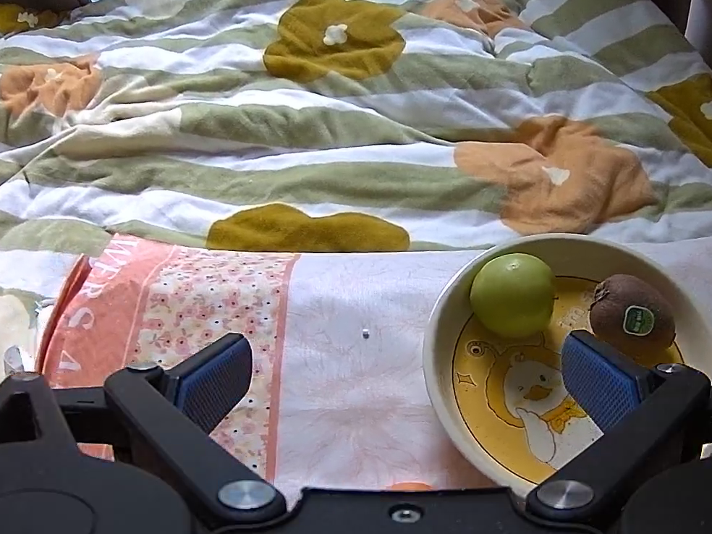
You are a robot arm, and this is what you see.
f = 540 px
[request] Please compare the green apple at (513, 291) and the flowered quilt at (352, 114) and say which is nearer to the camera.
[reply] The green apple
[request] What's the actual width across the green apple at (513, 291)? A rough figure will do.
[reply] Approx. 5 cm
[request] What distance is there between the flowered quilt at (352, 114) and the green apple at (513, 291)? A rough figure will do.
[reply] Approx. 55 cm
